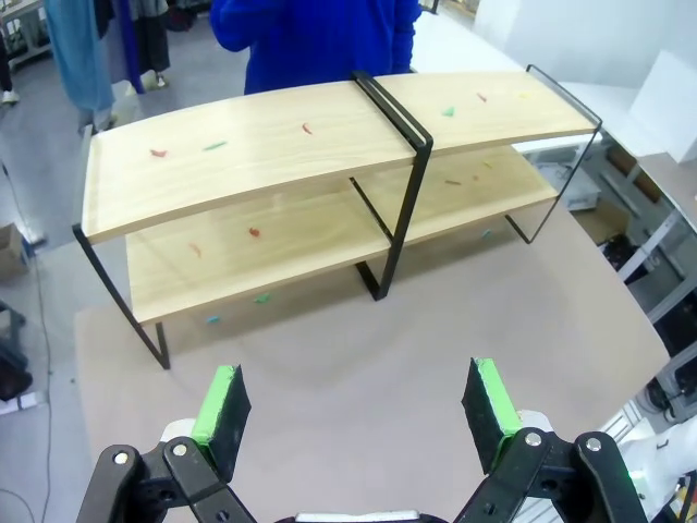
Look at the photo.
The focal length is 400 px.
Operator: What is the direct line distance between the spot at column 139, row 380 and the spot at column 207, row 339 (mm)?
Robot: ~145 mm
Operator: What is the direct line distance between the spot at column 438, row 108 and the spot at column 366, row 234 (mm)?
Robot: ~225 mm
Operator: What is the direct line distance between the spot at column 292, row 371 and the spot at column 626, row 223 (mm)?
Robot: ~2479 mm
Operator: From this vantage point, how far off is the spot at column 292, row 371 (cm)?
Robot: 64.4 cm or so.
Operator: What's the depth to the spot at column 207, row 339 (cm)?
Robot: 66.0 cm or so.
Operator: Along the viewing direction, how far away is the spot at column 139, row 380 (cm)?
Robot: It's 59.7 cm away.
